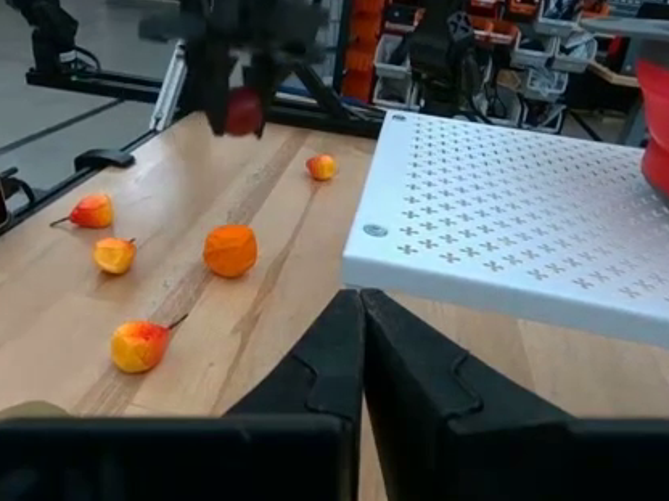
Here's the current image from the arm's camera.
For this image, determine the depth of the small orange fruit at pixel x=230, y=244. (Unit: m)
0.394 meters
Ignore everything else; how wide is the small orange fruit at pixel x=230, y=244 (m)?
0.040 meters
